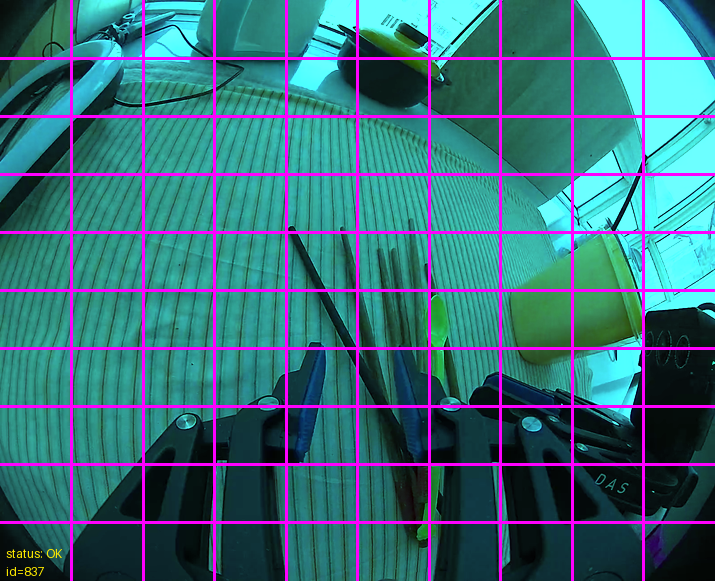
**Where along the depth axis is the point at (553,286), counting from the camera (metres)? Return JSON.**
{"answer_m": 0.225}

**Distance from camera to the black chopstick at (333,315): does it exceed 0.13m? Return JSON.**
{"answer": true}

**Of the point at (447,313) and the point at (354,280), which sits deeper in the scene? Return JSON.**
{"answer": "point at (447,313)"}

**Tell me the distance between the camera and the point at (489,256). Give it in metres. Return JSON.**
{"answer_m": 0.293}

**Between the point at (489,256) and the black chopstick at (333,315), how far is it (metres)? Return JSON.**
{"answer_m": 0.218}

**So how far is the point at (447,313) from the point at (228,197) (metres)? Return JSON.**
{"answer_m": 0.187}

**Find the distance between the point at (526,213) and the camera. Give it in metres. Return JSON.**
{"answer_m": 0.432}

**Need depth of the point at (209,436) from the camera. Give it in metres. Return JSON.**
{"answer_m": 0.064}

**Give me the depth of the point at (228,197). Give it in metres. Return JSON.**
{"answer_m": 0.160}

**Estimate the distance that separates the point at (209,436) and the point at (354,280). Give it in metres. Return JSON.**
{"answer_m": 0.132}

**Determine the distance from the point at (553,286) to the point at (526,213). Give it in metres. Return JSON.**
{"answer_m": 0.272}

